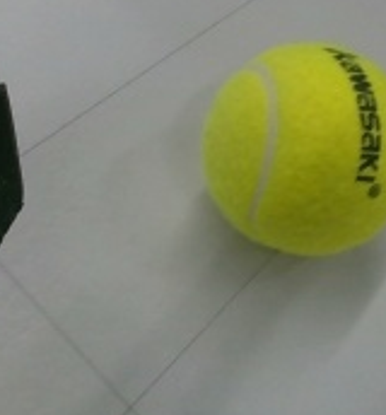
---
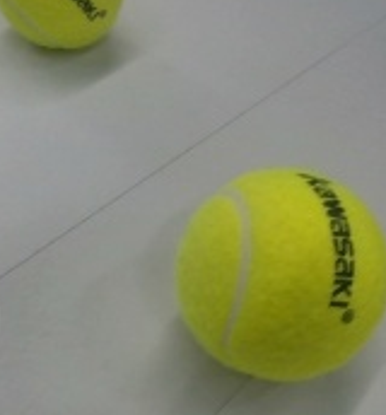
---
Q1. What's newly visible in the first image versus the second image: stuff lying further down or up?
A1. down

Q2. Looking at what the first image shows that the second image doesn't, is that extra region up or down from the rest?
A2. down

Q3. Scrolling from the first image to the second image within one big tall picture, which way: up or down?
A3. up

